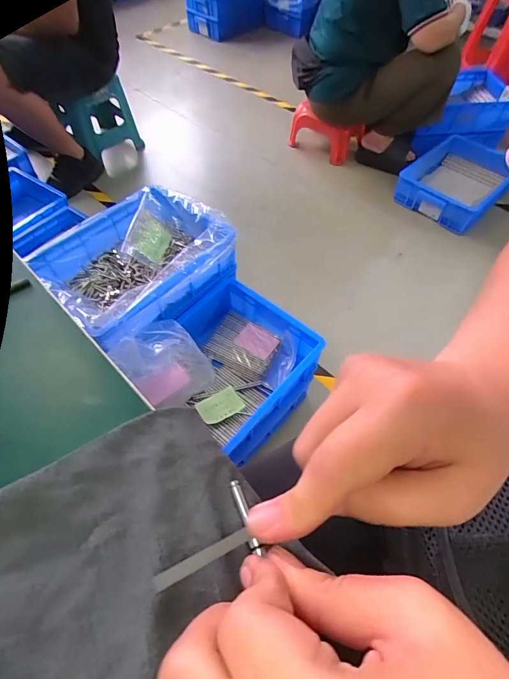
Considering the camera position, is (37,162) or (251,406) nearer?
(251,406)

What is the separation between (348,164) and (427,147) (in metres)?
0.290

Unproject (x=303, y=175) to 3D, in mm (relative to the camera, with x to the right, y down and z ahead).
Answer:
(191, -642, 1482)

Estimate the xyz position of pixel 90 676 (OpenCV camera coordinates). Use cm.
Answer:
(-5.7, 11.6, 13.1)

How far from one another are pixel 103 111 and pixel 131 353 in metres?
1.185

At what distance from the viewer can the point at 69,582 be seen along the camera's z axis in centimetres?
14.5

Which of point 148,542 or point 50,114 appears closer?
point 148,542

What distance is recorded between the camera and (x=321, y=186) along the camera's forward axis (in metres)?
1.508

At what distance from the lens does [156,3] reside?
64.84 inches

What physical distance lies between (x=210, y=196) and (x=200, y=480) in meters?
1.444

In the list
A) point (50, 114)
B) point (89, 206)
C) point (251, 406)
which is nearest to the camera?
point (251, 406)

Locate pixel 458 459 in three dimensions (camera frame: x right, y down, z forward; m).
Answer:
(0.076, 0.045, 0.141)

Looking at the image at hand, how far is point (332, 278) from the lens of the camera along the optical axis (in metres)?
1.666

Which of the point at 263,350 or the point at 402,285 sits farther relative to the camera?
the point at 402,285

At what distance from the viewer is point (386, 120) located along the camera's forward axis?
1.323m

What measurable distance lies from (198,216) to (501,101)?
132.8cm

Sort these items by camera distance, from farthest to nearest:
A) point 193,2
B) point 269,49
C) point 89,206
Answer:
point 269,49 → point 193,2 → point 89,206

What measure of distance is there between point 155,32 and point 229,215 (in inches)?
39.51

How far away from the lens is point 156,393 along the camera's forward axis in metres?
0.752

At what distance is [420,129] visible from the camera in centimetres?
139.1

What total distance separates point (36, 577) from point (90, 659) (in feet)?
0.120

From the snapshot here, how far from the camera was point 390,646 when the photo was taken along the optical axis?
0.358 feet

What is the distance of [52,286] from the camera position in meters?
0.761
